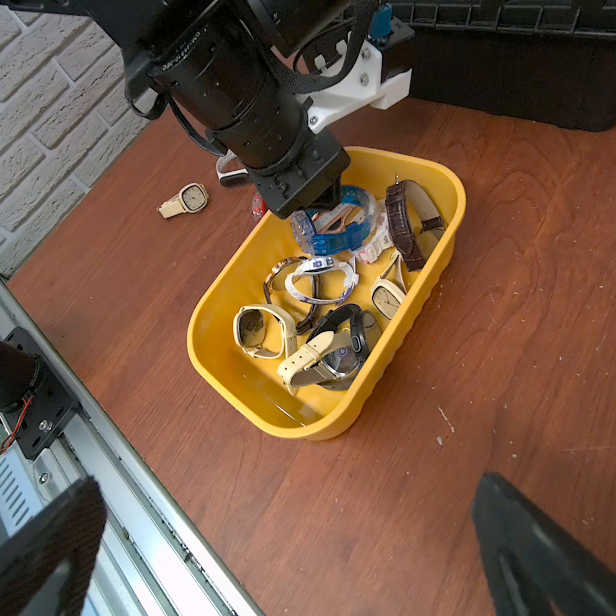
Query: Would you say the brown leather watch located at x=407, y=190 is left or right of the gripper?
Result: Right
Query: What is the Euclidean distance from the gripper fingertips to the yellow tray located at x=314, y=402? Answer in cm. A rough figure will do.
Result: 23 cm
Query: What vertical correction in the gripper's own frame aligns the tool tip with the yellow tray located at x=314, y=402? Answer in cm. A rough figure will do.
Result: Down: 14 cm
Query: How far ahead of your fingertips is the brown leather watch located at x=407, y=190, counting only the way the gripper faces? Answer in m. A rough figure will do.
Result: 0.26 m
